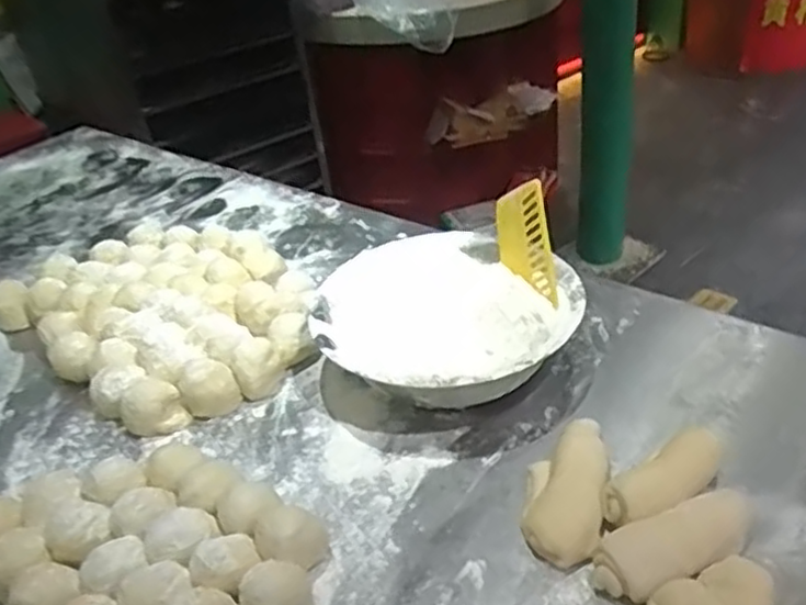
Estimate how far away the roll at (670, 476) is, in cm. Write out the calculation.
Endpoints: (606, 520), (722, 440)
Actual size: about 12.4 cm
Apparent size = sqrt((722 - 606)^2 + (520 - 440)^2) = 141 px
Focal length: about 770 px
Depth = focal length * actual size / apparent size = 770 * 12.4 / 141 = 67.7 cm
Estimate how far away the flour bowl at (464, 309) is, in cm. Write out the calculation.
Endpoints: (307, 320), (581, 320)
Actual size: about 29.3 cm
Apparent size = 581 - 307 = 274 px
Depth = focal length * actual size / apparent size = 770 * 29.3 / 274 = 82.3 cm
